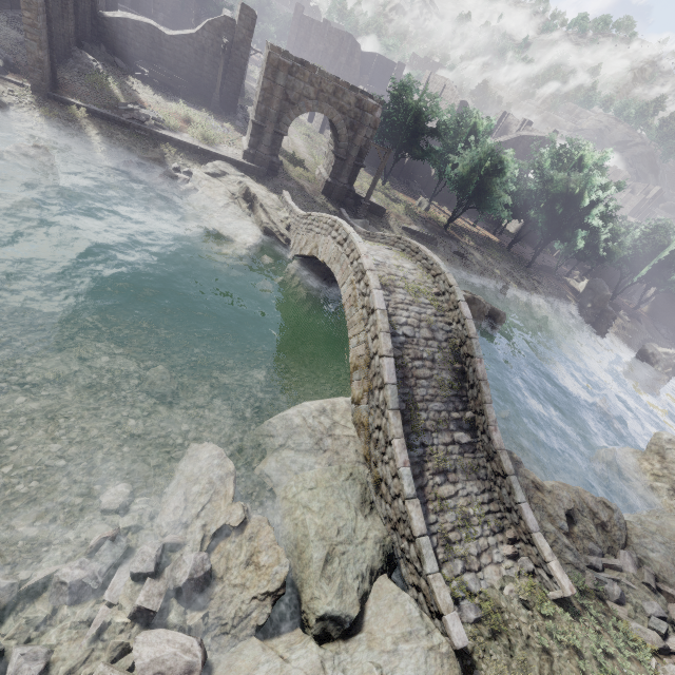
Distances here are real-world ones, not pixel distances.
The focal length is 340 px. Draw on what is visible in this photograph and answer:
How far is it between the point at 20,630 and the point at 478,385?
11366 millimetres

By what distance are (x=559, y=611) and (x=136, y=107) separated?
2835 cm

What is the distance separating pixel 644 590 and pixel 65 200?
24.5 metres

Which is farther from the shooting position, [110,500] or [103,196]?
[103,196]

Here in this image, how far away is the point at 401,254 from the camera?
14633 mm

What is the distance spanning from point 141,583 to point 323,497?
3.73 m

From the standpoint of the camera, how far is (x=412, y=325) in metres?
11.2

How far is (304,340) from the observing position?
14602 mm

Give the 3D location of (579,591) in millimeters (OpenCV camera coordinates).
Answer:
(6589, 6905, 9188)

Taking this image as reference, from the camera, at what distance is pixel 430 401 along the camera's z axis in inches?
408

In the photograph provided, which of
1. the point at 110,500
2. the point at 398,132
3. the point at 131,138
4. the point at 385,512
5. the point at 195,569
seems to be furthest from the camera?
the point at 398,132

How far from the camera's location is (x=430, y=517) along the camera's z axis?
8.62 metres

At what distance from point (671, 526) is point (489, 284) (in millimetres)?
21606

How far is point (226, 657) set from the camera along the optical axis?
5570 millimetres

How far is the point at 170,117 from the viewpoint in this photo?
20.2 meters

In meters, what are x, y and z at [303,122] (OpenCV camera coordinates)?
(-4.26, -26.67, 41.94)

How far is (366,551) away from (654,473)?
17.4 m

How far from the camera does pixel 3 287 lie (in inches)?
412

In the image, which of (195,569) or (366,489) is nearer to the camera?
(195,569)

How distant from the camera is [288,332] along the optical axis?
47.5ft

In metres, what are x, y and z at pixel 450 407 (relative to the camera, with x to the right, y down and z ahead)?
(3.59, 2.22, 10.67)

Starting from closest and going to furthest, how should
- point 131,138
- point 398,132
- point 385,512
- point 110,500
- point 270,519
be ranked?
point 110,500
point 270,519
point 385,512
point 131,138
point 398,132
